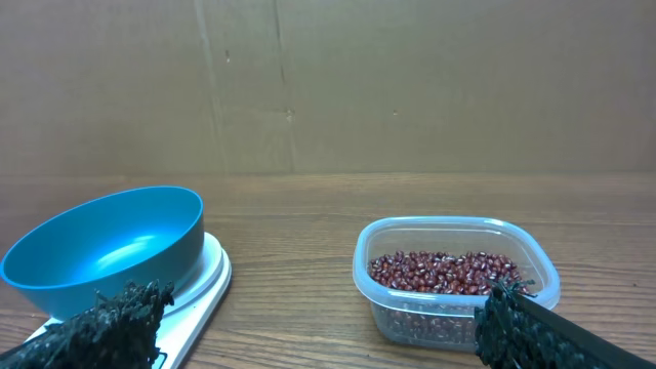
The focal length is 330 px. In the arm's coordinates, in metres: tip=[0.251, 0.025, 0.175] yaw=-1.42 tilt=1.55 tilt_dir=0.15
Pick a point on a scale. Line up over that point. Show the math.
Scale: at (197, 296)
Spot straight below the gripper: below the picture
Gap right in the picture ≈ -0.139 m
Gap up in the picture ≈ 0.176 m
Picture right, in the arm's axes = (cos(yaw), sin(yaw)) = (cos(-1.42), sin(-1.42)) = (0.150, -0.989)
Picture up, in the arm's axes = (-sin(yaw), cos(yaw)) = (0.989, 0.150)
Move = gap right × picture right + gap up × picture up = -0.139 × (0.150, -0.989) + 0.176 × (0.989, 0.150) = (0.153, 0.164) m
New position = tip + move = (0.251, 0.025) + (0.153, 0.164) = (0.404, 0.189) m
Length of the move = √(0.153² + 0.164²) = 0.224 m
Lined up already (within 0.02 m)? 0.224 ≥ 0.02, so no
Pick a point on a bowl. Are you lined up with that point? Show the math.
Bowl: at (126, 237)
Spot straight below the gripper: below the picture
Gap right in the picture ≈ -0.243 m
Gap up in the picture ≈ 0.247 m
Picture right, in the arm's axes = (cos(yaw), sin(yaw)) = (cos(-1.42), sin(-1.42)) = (0.150, -0.989)
Picture up, in the arm's axes = (-sin(yaw), cos(yaw)) = (0.989, 0.150)
Move = gap right × picture right + gap up × picture up = -0.243 × (0.150, -0.989) + 0.247 × (0.989, 0.150) = (0.208, 0.277) m
New position = tip + move = (0.251, 0.025) + (0.208, 0.277) = (0.459, 0.302) m
Length of the move = √(0.208² + 0.277²) = 0.346 m
Lined up (within 0.02 m)? 0.346 ≥ 0.02, so no
